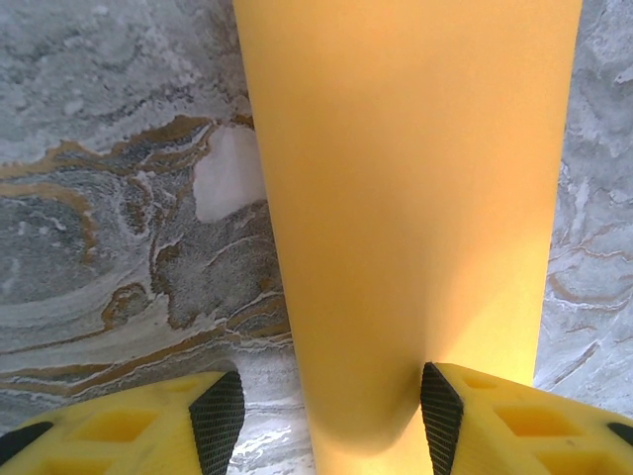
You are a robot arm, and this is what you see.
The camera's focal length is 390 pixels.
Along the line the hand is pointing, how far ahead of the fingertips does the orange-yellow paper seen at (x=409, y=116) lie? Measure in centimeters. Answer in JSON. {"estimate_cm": 1.3}
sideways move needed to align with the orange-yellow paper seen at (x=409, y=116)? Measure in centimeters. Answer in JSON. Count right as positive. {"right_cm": 1.7}
